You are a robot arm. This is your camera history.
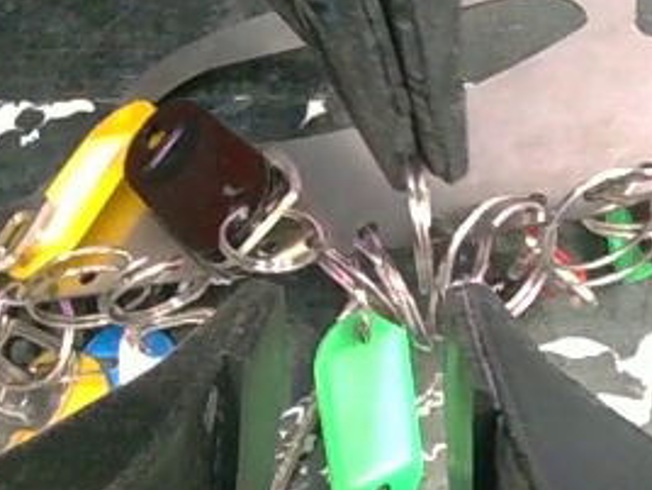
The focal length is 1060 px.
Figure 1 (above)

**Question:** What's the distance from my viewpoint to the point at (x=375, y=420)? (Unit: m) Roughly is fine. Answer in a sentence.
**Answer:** That's 0.21 m.

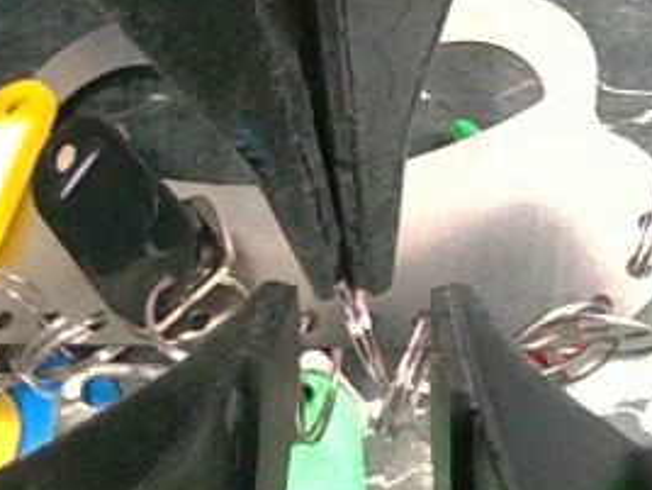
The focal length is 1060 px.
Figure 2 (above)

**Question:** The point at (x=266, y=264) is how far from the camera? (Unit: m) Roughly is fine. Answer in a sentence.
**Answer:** Its depth is about 0.21 m.

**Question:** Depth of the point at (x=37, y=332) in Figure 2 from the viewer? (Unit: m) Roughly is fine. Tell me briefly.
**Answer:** 0.21 m from the camera.

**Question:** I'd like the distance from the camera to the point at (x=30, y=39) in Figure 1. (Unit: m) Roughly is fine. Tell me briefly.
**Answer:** Depth: 0.26 m.

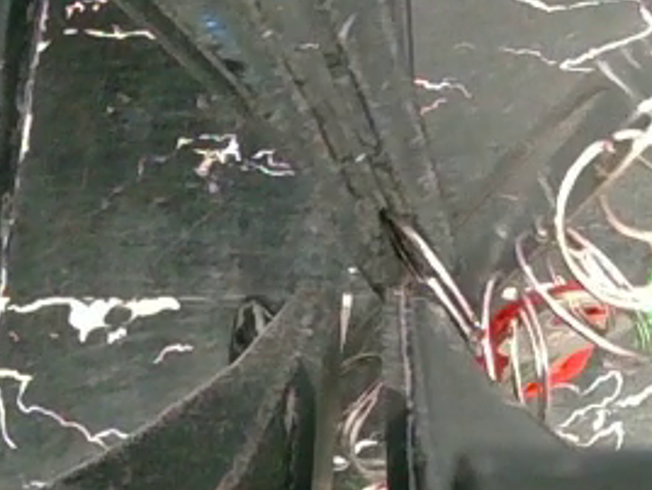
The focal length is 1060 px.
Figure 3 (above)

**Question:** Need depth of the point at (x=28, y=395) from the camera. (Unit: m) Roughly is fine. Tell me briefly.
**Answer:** Somewhere near 0.26 m.

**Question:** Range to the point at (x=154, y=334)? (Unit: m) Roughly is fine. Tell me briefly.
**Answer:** Roughly 0.26 m.

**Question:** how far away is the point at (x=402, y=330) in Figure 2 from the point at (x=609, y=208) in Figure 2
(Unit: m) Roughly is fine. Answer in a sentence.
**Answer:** It comes to 0.05 m.

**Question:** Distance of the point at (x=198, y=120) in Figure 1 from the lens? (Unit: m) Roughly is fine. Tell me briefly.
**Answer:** Somewhere near 0.20 m.

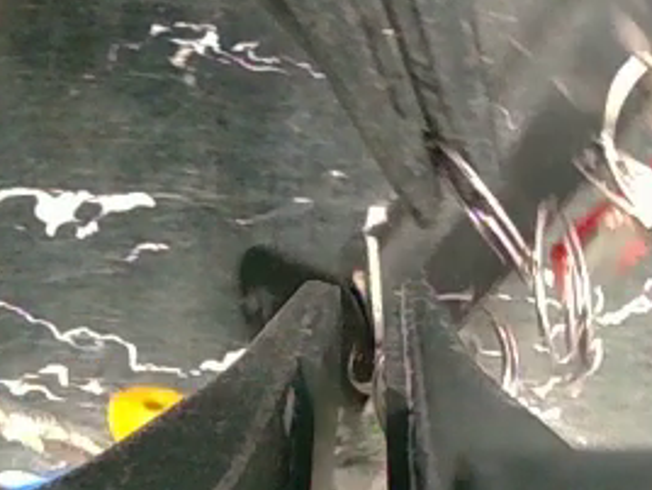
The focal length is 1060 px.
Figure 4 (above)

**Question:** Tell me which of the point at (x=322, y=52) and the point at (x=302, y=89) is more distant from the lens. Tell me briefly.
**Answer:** The point at (x=302, y=89), by depth.

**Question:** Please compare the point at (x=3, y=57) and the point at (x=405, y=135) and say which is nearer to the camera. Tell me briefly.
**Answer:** The point at (x=405, y=135).

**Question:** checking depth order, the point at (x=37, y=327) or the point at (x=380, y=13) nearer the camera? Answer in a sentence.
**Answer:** The point at (x=380, y=13) sits closer.

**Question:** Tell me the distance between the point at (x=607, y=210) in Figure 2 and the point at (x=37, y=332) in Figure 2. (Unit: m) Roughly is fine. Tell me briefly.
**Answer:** ~0.11 m

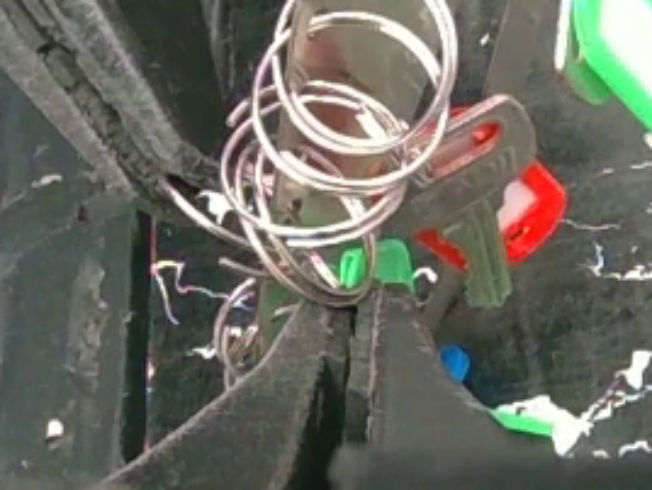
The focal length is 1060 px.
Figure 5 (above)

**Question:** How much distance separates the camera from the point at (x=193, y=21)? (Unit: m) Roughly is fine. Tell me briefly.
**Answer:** Looks like 0.15 m.

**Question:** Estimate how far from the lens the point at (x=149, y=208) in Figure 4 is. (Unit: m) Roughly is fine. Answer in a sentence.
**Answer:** It's about 0.25 m away.

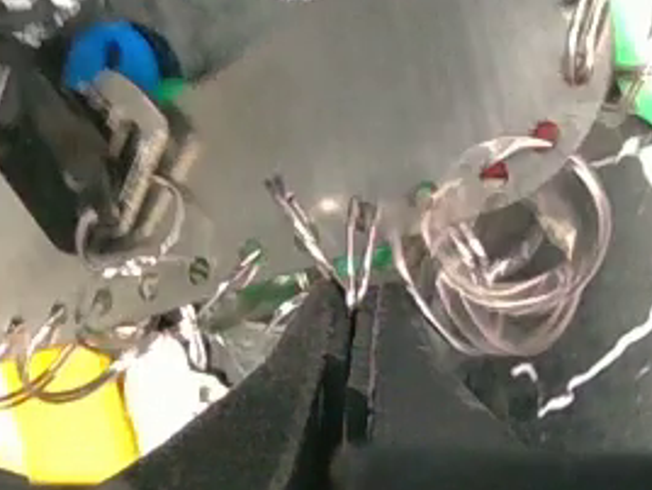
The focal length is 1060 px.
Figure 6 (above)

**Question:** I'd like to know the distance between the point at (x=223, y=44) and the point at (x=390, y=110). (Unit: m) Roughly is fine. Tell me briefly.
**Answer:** 0.06 m

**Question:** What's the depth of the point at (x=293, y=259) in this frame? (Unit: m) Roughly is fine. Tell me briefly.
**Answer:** About 0.15 m.

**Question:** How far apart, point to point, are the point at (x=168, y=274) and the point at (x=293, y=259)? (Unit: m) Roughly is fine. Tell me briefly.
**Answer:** Around 0.02 m, point to point.

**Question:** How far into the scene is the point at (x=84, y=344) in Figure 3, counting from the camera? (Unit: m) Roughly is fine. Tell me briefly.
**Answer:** About 0.26 m.

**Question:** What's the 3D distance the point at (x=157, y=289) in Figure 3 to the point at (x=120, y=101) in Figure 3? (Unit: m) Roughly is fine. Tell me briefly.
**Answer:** Close to 0.05 m.

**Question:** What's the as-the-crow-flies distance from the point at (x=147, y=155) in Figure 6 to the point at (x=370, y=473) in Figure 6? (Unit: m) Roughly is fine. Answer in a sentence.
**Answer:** They're about 0.13 m apart.

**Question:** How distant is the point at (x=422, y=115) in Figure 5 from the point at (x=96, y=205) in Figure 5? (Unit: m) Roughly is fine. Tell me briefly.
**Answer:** ~0.18 m

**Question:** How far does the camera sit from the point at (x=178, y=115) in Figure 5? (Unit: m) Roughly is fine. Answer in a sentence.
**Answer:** It's roughly 0.13 m from the lens.

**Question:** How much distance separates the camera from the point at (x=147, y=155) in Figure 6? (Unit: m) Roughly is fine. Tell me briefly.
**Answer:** 0.16 m, roughly.

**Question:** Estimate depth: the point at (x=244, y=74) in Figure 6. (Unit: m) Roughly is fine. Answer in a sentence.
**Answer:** It's about 0.16 m away.

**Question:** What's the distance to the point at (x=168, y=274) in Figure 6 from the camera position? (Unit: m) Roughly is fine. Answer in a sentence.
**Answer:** The point at (x=168, y=274) in Figure 6 sits about 0.16 m away.

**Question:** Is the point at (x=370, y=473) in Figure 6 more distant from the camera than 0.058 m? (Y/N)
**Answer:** N

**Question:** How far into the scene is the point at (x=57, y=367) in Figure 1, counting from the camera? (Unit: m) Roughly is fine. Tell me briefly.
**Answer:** Looks like 0.22 m.

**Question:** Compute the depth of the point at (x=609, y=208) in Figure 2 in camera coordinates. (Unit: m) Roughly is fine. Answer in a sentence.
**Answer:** I'd estimate 0.21 m.

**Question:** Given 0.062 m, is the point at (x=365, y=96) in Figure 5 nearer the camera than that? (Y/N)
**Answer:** N

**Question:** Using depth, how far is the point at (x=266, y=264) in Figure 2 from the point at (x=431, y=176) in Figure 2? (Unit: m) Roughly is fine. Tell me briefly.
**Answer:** ~0.04 m

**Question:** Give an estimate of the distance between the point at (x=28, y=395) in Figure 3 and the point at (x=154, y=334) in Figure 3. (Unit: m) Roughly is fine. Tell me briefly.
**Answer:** Roughly 0.03 m in a straight line.

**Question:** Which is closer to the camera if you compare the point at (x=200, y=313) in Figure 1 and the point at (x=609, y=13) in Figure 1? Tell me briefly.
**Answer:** The point at (x=200, y=313) in Figure 1.

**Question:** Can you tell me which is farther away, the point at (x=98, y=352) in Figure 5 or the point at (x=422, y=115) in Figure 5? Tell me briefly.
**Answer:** Farther: the point at (x=98, y=352) in Figure 5

